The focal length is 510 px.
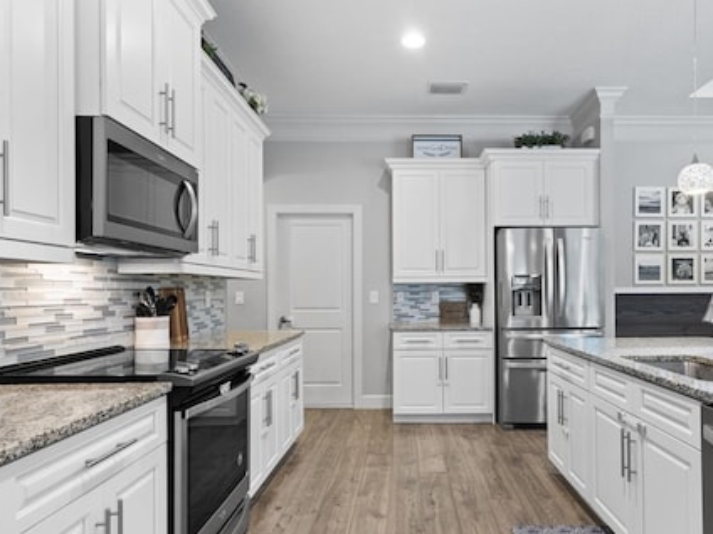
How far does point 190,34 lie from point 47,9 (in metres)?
0.86

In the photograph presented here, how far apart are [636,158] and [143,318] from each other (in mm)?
4784

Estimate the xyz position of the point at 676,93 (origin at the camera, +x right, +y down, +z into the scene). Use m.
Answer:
(2.83, -1.54, 4.27)

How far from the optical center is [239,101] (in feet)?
10.9

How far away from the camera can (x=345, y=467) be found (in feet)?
11.2

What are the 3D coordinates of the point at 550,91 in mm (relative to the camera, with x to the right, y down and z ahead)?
(1688, -1516, 4317)

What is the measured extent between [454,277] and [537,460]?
183 cm

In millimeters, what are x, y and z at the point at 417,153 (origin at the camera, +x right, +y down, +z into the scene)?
(607, -1080, 4916)

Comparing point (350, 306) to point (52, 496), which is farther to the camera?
point (350, 306)

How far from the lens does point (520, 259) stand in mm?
4383

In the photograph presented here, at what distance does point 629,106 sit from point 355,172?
2694 mm

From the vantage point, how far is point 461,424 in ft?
14.6

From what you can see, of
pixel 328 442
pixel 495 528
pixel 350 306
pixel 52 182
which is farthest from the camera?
pixel 350 306

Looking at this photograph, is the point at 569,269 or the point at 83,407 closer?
the point at 83,407

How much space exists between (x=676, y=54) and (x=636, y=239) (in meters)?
1.99

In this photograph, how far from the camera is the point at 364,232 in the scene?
17.0 feet

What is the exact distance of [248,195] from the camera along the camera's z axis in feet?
11.7

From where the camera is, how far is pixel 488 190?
15.2 ft

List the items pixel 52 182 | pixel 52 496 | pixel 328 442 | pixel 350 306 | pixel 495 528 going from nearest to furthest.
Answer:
pixel 52 496 → pixel 52 182 → pixel 495 528 → pixel 328 442 → pixel 350 306

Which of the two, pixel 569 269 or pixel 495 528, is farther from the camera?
pixel 569 269

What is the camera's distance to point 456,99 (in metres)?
4.57

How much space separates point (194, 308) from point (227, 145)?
1109mm

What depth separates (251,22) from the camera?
11.2ft
